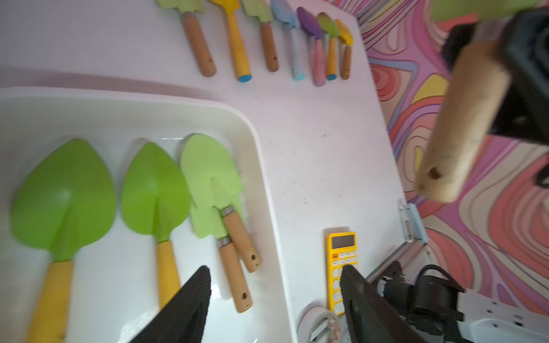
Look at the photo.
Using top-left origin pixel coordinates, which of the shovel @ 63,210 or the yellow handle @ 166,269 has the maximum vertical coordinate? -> the yellow handle
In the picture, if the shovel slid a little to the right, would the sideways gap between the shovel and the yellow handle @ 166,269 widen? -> no
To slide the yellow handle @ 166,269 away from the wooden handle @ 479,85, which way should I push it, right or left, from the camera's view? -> left
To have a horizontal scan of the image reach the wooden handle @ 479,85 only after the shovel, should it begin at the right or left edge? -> left
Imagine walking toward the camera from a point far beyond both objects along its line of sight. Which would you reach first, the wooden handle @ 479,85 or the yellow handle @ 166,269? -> the yellow handle
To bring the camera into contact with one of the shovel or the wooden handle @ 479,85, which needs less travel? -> the wooden handle
